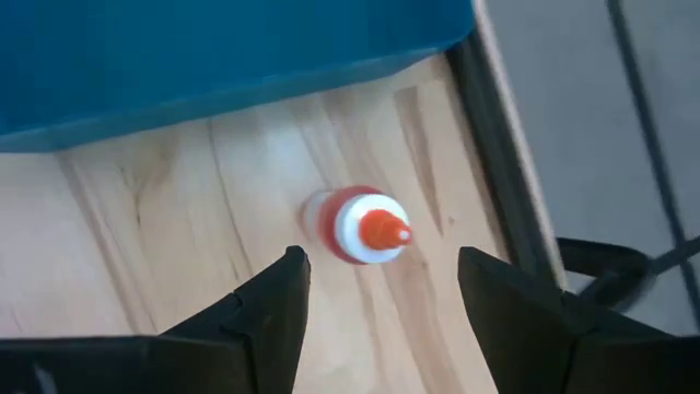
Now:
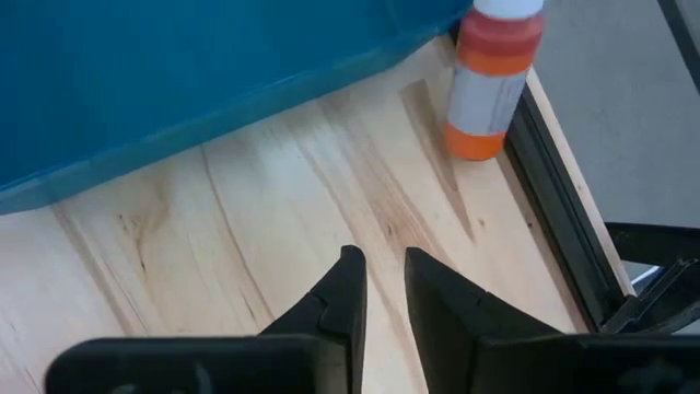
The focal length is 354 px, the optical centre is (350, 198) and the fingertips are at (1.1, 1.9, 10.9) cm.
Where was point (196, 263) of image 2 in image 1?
[189, 222]
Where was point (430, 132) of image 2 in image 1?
[417, 136]
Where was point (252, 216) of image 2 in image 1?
[247, 186]
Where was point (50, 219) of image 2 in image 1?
[54, 165]
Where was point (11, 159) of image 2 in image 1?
[22, 102]
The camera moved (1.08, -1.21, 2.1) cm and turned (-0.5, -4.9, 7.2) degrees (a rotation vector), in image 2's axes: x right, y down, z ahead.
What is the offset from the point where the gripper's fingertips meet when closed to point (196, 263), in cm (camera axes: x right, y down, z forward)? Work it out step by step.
In image 1: (189, 222)
Lens distortion: small
With the camera's turn undone = (189, 222) rotated by (0.5, 4.9, -7.2) degrees = (228, 236)
Parallax in x = 228 − 196 = 32 px
Pixels from centre = 228 − 350 = -122 px
Depth = (focal length × move right − pixels from centre × move ahead) ÷ parallax = (354 × 1.08 − (-122) × 2.1) ÷ 32 = (382.32 − (-256.2)) ÷ 32 = 638.52 ÷ 32 = 20.0 cm
Right of the camera = (x − centre x) × depth ÷ focal length = (196 − 350) × 20.0 ÷ 354 = -8.7 cm
Down from the camera = (y − centre y) × depth ÷ focal length = (263 − 198) × 20.0 ÷ 354 = 3.7 cm
From the fingertips = (right, down, depth) − fingertips = (-8.7, 3.7, 20.0) − (1.1, 1.9, 10.9) = (-9.8, 1.8, 9.1) cm
Between the fingers? no
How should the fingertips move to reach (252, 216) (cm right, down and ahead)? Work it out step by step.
In image 1: (247, 186)
Lens distortion: small
With the camera's turn undone = (247, 186) rotated by (0.5, 4.9, -7.2) degrees = (278, 194)
Parallax in x = 278 − 252 = 26 px
Pixels from centre = 278 − 350 = -72 px
Depth = (focal length × move right − pixels from centre × move ahead) ÷ parallax = (354 × 1.08 − (-72) × 2.1) ÷ 26 = (382.32 − (-151.2)) ÷ 26 = 533.52 ÷ 26 = 20.5 cm
Right of the camera = (x − centre x) × depth ÷ focal length = (252 − 350) × 20.5 ÷ 354 = -5.7 cm
Down from the camera = (y − centre y) × depth ÷ focal length = (216 − 198) × 20.5 ÷ 354 = 1.0 cm
From the fingertips = (right, down, depth) − fingertips = (-5.7, 1.0, 20.5) − (1.1, 1.9, 10.9) = (-6.8, -0.9, 9.6) cm
Between the fingers? no
